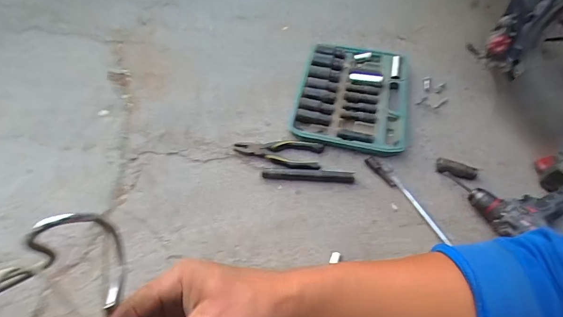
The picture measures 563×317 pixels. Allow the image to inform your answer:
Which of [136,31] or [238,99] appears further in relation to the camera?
[136,31]

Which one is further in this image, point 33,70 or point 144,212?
point 33,70

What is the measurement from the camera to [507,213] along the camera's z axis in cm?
54.2

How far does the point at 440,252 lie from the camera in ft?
0.94

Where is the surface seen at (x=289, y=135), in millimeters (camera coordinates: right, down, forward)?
(17, -51, 691)

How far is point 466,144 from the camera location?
2.205ft

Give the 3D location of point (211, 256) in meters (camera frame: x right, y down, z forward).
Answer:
(-0.127, 0.176, 0.565)

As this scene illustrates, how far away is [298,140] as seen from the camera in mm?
677

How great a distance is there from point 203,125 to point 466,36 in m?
0.90

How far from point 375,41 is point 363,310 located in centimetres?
86.3

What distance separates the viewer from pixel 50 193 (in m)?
0.65

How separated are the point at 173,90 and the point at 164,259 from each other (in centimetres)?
41.5

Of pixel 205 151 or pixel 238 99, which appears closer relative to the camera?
pixel 205 151

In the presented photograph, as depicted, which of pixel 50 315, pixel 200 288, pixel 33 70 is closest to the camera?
pixel 200 288

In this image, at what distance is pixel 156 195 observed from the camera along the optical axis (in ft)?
2.08

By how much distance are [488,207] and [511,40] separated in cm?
34.1

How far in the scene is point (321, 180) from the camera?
2.066 ft

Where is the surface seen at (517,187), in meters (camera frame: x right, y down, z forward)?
(0.479, 0.058, 0.631)

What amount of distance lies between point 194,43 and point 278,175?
56.6 centimetres

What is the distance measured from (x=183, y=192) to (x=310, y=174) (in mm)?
263

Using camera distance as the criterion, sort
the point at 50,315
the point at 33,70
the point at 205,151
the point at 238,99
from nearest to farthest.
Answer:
the point at 50,315 < the point at 205,151 < the point at 238,99 < the point at 33,70

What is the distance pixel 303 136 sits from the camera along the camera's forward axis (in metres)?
0.67

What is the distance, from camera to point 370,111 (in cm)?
71.3
